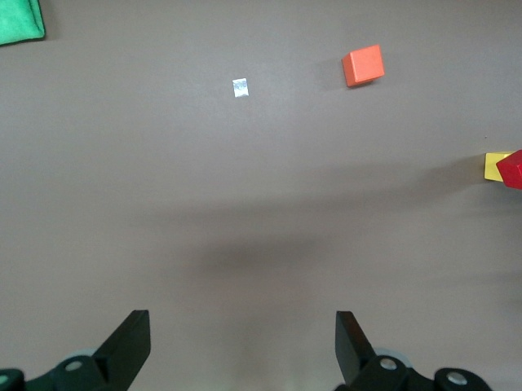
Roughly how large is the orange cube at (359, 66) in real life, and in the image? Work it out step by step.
Physical span ≈ 6.1 cm
Edge pixels: (344, 70), (382, 61)
Span in the image = √((382 − 344)² + (70 − 61)²) = 39 px
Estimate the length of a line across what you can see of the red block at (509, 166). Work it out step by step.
Physical span ≈ 5.3 cm
Edge pixels: (509, 155), (509, 186)
Span in the image = 186 − 155 = 31 px
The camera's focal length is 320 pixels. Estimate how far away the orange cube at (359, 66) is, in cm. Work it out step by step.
Distance = focal length × physical span ÷ span in the image = 320 × 6.1 ÷ 39 = 50.1 cm
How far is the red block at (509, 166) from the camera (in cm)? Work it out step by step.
Distance = focal length × physical span ÷ span in the image = 320 × 5.3 ÷ 31 = 54.7 cm
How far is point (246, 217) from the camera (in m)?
0.600
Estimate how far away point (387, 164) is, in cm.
58.9
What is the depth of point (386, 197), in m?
0.601
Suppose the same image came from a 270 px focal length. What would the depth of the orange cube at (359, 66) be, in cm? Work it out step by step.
Distance = focal length × physical span ÷ span in the image = 270 × 6.1 ÷ 39 = 42.2 cm
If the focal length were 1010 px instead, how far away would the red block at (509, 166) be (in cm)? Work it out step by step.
Distance = focal length × physical span ÷ span in the image = 1010 × 5.3 ÷ 31 = 172.7 cm
